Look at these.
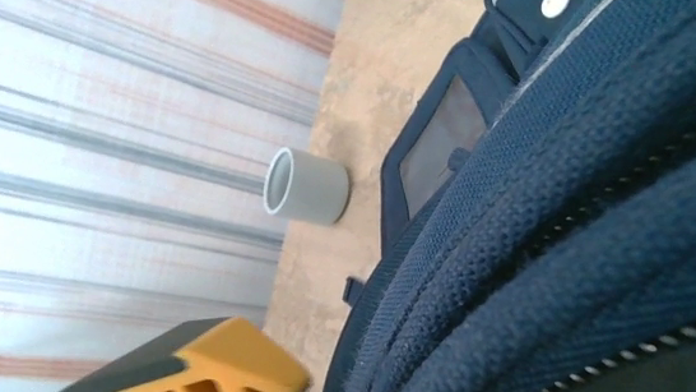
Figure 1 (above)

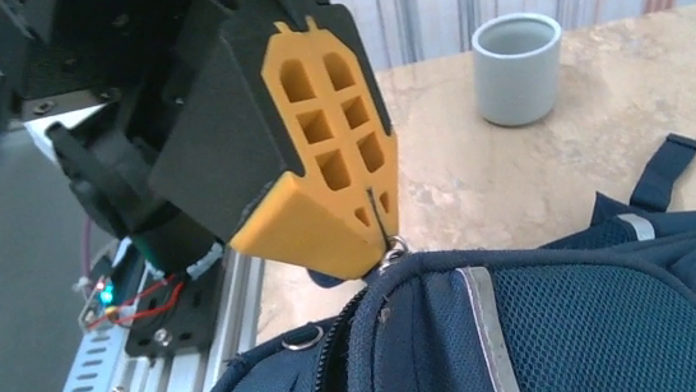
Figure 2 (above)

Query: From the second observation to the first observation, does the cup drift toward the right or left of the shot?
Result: left
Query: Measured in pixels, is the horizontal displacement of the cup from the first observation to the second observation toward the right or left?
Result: right
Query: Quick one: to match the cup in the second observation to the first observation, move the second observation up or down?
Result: down
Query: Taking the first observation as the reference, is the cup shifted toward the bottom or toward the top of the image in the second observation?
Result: toward the top
